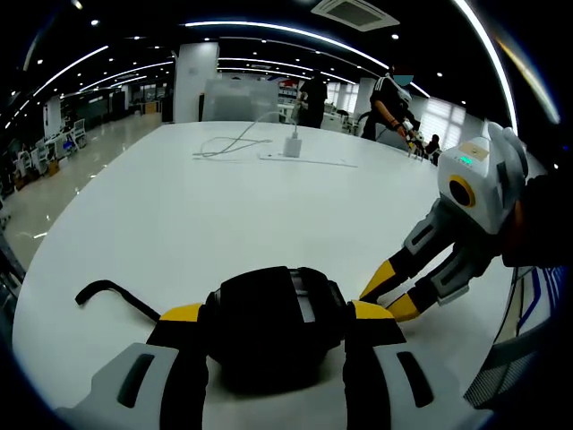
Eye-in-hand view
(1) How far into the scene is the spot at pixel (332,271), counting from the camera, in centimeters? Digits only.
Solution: 20.8
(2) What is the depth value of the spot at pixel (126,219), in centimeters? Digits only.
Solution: 21.4
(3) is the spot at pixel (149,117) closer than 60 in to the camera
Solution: no
